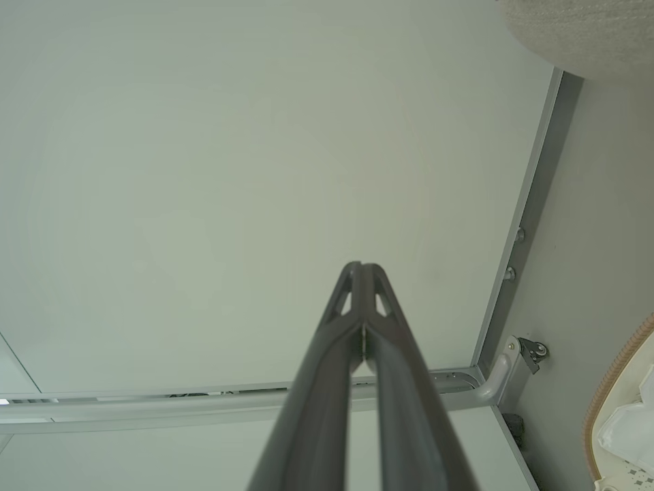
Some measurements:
- What distance separates the spot at pixel (289, 322) from the camera? In metres, please.
- 0.803 metres
- Length of the straight line joining the spot at pixel (212, 163) and the spot at pixel (417, 43)? In metres, please.
- 0.402 metres
- Checking: how far is the spot at pixel (212, 163) from my camera right now? In metres, please.
- 0.612 metres
- Measure how far the spot at pixel (594, 438) and the spot at pixel (120, 322) are from each other. In metres, please.
- 0.898 metres
- How far back is the spot at pixel (120, 322) relative to the spot at pixel (339, 46), as seen by the camera? In metres, please.
- 0.251 metres
- does the spot at pixel (287, 103) sit further than 0.4 metres away from the lens
True or false?
- True
- Which has the lower depth value, the spot at pixel (594, 438) or the spot at pixel (417, 43)?
- The spot at pixel (594, 438)
- Say how far the spot at pixel (287, 103) is from the spot at pixel (339, 46). In metres, please.
- 0.123 metres
